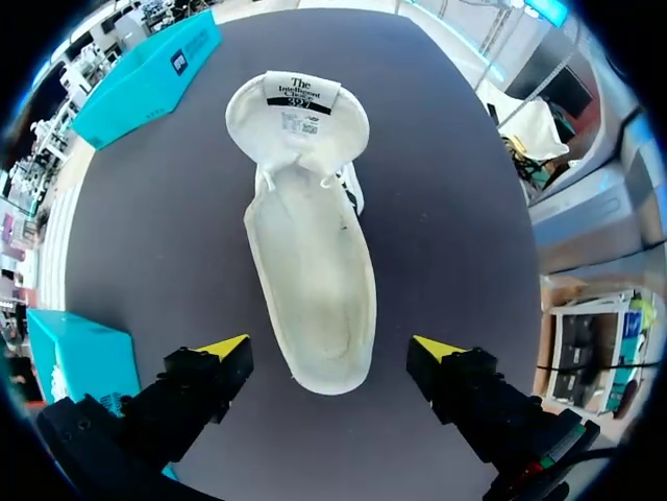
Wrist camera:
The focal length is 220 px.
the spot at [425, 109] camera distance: 29.0 cm.
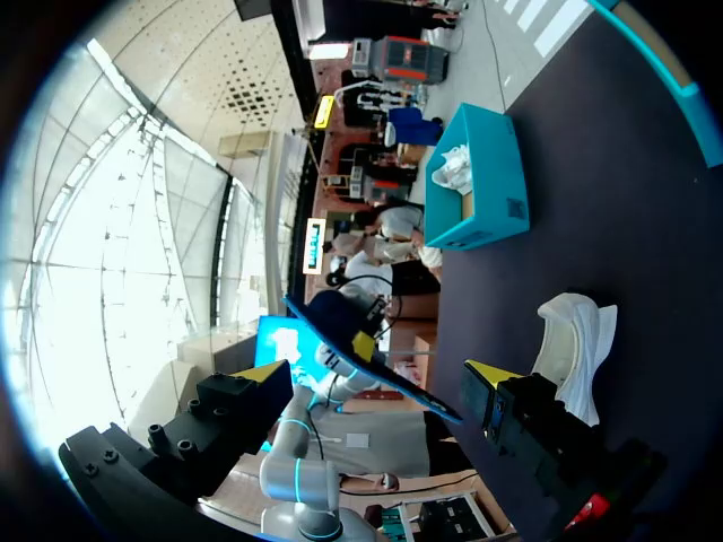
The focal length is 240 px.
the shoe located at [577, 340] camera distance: 20.0 cm.
